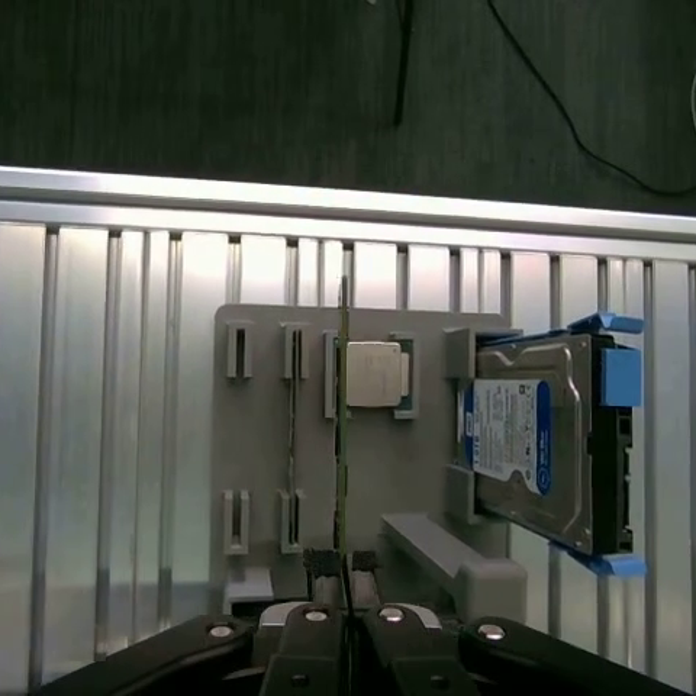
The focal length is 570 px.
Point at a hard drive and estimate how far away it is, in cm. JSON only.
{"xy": [548, 427], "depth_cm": 28.8}
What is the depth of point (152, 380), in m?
0.379
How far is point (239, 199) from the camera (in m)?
0.392
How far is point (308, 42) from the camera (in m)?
1.279
